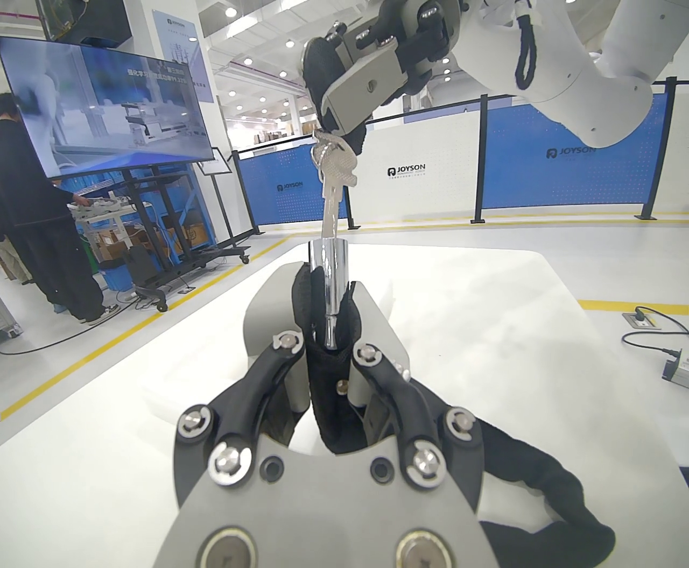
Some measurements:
Operator: Between pixel (216, 23) and pixel (441, 197), what's closest to the camera?
Robot: pixel (441, 197)
Operator: Depth to pixel (585, 407), please.
Robot: around 0.22 m
Operator: Distance from pixel (216, 23) to pixel (131, 263)?
Robot: around 4.17 m
